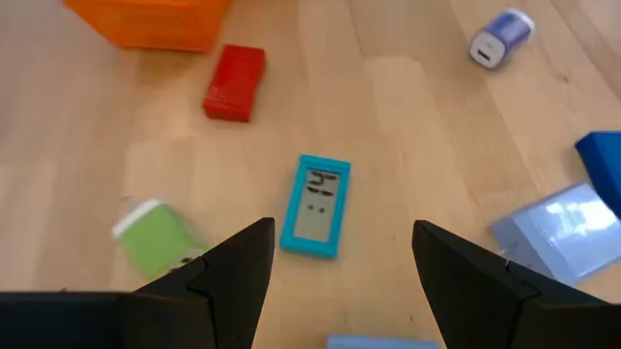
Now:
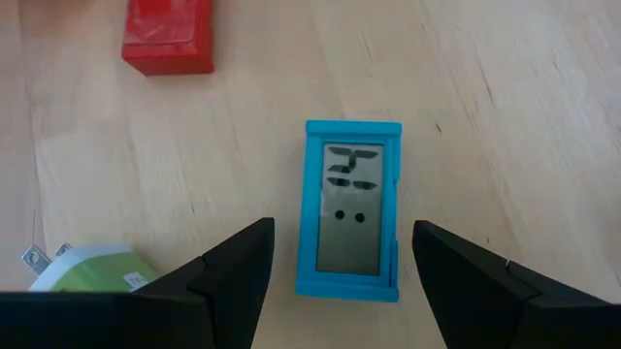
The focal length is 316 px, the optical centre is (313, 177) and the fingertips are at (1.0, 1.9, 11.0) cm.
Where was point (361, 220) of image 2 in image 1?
[322, 212]
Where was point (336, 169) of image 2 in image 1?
[312, 182]
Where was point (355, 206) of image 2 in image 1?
[320, 203]
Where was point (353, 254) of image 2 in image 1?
[314, 229]
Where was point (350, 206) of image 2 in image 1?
[317, 204]
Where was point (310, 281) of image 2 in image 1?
[289, 241]
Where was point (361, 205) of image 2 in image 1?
[323, 203]
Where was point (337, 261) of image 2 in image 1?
[305, 232]
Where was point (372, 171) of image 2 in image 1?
[332, 186]
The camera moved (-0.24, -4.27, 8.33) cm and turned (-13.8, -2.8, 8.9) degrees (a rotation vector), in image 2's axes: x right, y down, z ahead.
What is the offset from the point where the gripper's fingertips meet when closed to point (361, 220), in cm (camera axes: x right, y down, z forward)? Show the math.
Match in image 1: (322, 212)
Lens distortion: small
With the camera's turn undone = (322, 212) rotated by (13.8, 2.8, -8.9) degrees = (337, 133)
Shift in y = 133 − 220 = -87 px
Pixels from centre = 133 − 177 = -44 px
Depth = (focal length × move down − pixels from centre × move ahead) / shift = (316 × (-4.27) − (-44) × 8.33) / (-87) = (-1349.32 − (-366.52)) / (-87) = -982.8 / (-87) = 11.3 cm
Right of the camera = (x − centre x) × depth / focal length = (361 − 313) × 11.3 / 316 = 1.7 cm
Down from the camera = (y − centre y) × depth / focal length = (220 − 177) × 11.3 / 316 = 1.5 cm
From the fingertips = (right, down, depth) − fingertips = (1.7, 1.5, 11.3) − (1.0, 1.9, 11.0) = (0.7, -0.4, 0.3) cm
If I closed now, would that point be between the fingertips? yes
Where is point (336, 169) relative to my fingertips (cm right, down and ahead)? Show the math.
Match in image 1: (312, 182)
Lens distortion: small
With the camera's turn undone = (312, 182) rotated by (13.8, 2.8, -8.9) degrees = (322, 104)
Shift in y = 104 − 169 = -65 px
Pixels from centre = 104 − 177 = -73 px
Depth = (focal length × move down − pixels from centre × move ahead) / shift = (316 × (-4.27) − (-73) × 8.33) / (-65) = (-1349.32 − (-608.09)) / (-65) = -741.23 / (-65) = 11.4 cm
Right of the camera = (x − centre x) × depth / focal length = (336 − 313) × 11.4 / 316 = 0.8 cm
Down from the camera = (y − centre y) × depth / focal length = (169 − 177) × 11.4 / 316 = -0.3 cm
From the fingertips = (right, down, depth) − fingertips = (0.8, -0.3, 11.4) − (1.0, 1.9, 11.0) = (-0.2, -2.2, 0.4) cm
If I closed now, would that point be between the fingertips? no
